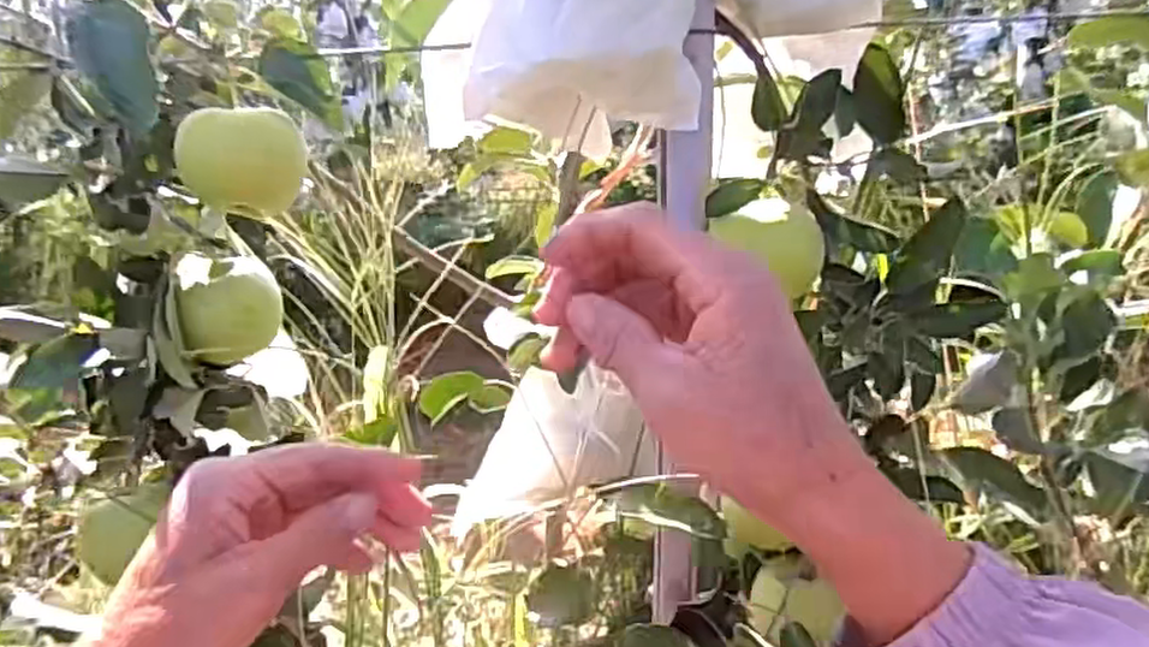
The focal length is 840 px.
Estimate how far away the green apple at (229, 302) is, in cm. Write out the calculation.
Edge pixels: (228, 257), (228, 366)
Physical size ≈ 6.4 cm
Size in the image = 366 - 257 = 109 px
Depth = focal length × physical size / size in the image = 840 × 6.4 / 109 = 49.3 cm
